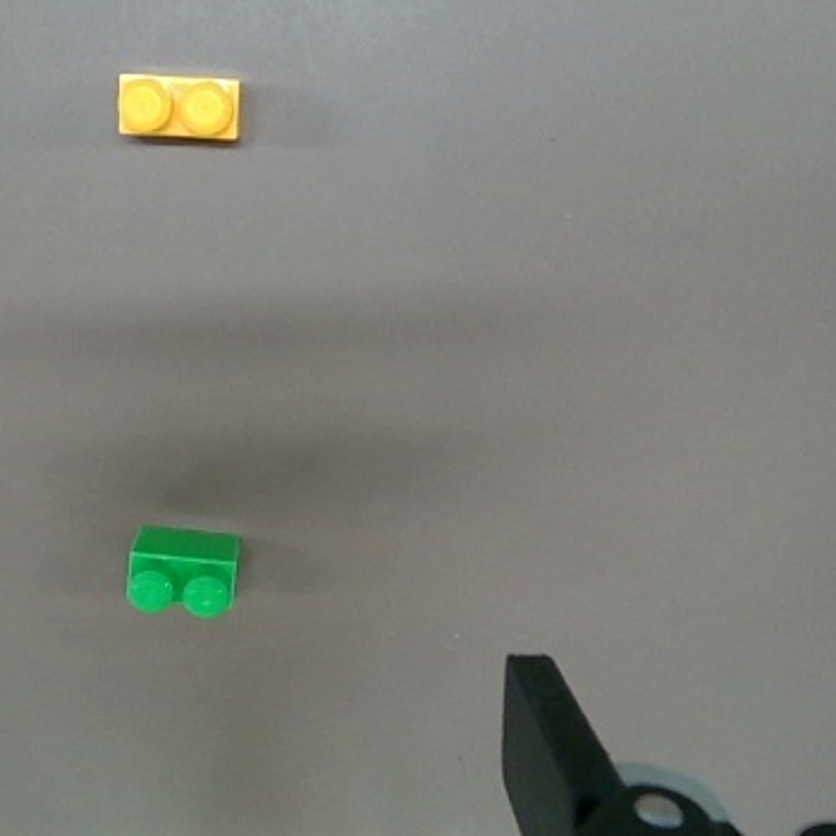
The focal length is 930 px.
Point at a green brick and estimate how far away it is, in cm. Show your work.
Location: (182, 564)
Endpoints: (131, 567), (235, 578)
Size in the image = sqrt((235 - 131)^2 + (578 - 567)^2) = 105 px
Physical size ≈ 6.1 cm
Depth = focal length * physical size / size in the image = 930 * 6.1 / 105 = 54.0 cm
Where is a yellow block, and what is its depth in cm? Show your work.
Location: (156, 103)
Endpoints: (117, 104), (237, 110)
Size in the image = sqrt((237 - 117)^2 + (110 - 104)^2) = 120 px
Physical size ≈ 6.2 cm
Depth = focal length * physical size / size in the image = 930 * 6.2 / 120 = 48.0 cm
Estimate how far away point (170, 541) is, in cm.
56.1
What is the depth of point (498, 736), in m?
0.61
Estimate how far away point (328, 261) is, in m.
0.54
